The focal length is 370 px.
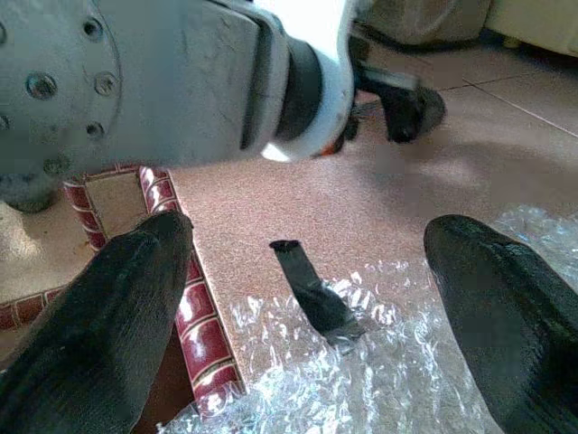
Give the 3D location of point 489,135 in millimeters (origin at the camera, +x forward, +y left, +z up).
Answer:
(262, -146, 54)

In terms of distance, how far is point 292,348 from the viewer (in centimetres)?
13.2

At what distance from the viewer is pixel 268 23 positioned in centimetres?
10.7

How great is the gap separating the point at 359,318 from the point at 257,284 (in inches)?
1.92

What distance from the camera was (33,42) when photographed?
73 millimetres

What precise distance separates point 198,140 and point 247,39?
0.033m

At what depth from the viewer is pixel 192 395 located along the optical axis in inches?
5.14

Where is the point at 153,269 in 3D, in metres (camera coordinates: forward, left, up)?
(0.072, 0.027, -0.012)

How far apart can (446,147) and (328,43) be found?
0.148 meters

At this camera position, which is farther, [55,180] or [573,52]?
[573,52]

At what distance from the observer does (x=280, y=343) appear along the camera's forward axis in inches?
5.32

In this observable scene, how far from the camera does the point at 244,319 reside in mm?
147

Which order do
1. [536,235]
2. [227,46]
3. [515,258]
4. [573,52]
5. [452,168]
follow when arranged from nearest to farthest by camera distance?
1. [515,258]
2. [227,46]
3. [536,235]
4. [452,168]
5. [573,52]

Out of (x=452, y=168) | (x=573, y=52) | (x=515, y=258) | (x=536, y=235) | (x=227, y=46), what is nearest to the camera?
(x=515, y=258)

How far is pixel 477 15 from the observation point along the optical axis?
375 mm

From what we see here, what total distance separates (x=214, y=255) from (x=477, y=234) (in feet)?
0.405

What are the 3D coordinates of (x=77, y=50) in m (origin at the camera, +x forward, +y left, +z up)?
(0.078, 0.046, 0.034)

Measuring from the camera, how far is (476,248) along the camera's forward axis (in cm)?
7.6

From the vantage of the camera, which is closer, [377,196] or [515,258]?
[515,258]

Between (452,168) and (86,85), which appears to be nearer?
(86,85)

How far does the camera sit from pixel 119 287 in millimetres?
62

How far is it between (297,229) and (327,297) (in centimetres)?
4.8

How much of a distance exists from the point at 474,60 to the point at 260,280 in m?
0.357
